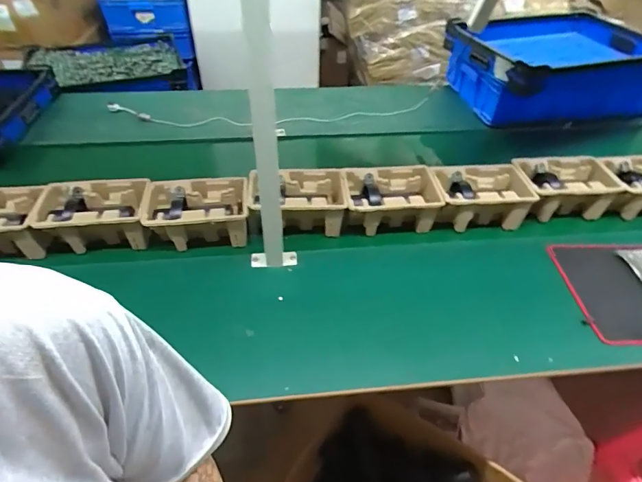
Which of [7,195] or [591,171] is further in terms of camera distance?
[591,171]

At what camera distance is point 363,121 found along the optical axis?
135.4 cm

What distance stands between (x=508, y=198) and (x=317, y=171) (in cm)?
44.9

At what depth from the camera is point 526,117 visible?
1347 millimetres

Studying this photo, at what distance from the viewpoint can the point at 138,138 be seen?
1196 mm

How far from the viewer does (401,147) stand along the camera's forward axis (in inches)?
56.50

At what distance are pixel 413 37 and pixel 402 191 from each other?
119.8 cm

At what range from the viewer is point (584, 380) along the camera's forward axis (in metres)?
1.568

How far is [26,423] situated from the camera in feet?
0.659

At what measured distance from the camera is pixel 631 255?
0.931 meters

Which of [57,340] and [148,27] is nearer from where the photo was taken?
[57,340]

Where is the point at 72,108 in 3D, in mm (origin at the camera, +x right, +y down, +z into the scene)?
(-737, -393, 1232)

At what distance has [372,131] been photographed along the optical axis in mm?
1367

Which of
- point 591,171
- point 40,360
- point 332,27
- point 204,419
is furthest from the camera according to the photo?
point 332,27

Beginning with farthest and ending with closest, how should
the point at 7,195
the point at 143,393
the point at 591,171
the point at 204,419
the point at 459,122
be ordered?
the point at 459,122 → the point at 591,171 → the point at 7,195 → the point at 204,419 → the point at 143,393

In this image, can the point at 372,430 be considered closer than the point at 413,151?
Yes

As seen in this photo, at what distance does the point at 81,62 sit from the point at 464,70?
4.354 ft

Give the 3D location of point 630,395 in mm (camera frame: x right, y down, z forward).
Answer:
(1097, 546, 1473)

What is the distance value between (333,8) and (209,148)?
1858mm

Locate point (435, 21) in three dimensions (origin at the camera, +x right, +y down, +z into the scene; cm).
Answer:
(50.4, -96.7, 183.5)

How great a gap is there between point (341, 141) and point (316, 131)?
0.306 ft

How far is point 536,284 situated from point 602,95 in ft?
2.555

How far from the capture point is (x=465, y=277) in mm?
952
